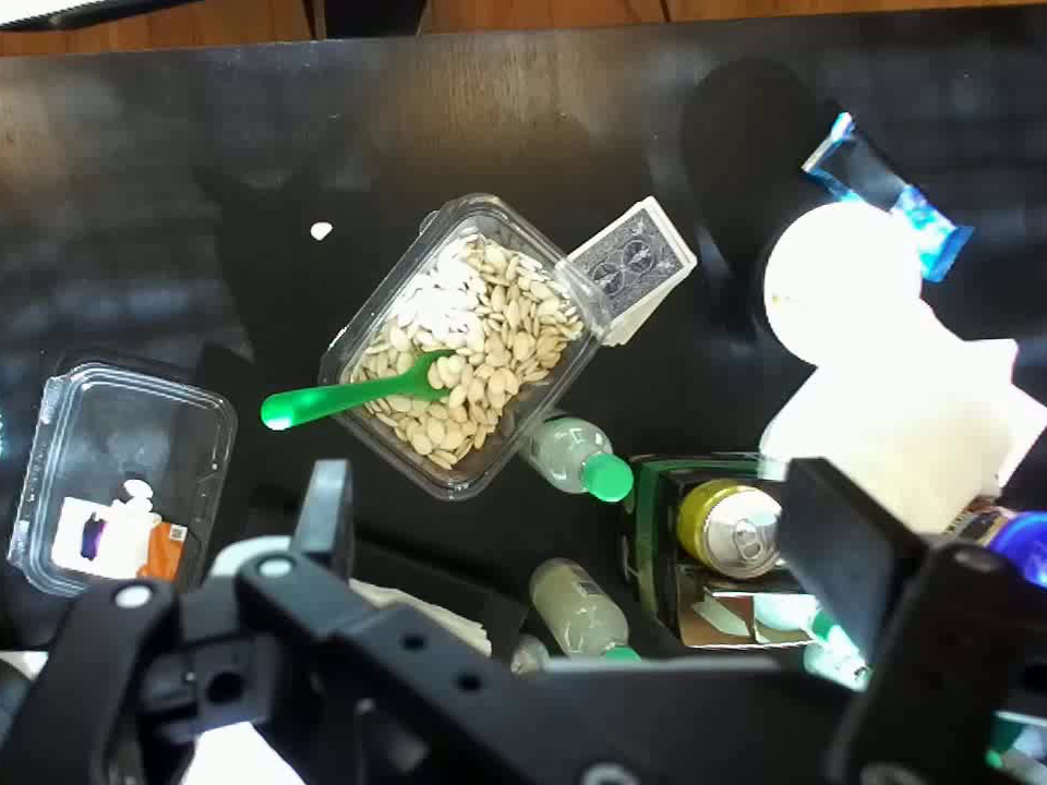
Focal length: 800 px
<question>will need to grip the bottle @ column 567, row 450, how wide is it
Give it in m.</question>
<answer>0.049 m.</answer>
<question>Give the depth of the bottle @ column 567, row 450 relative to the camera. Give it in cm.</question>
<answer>55.6 cm.</answer>
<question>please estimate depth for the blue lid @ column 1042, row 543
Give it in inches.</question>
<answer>23.0 in.</answer>
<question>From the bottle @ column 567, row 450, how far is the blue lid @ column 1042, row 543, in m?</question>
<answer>0.360 m.</answer>
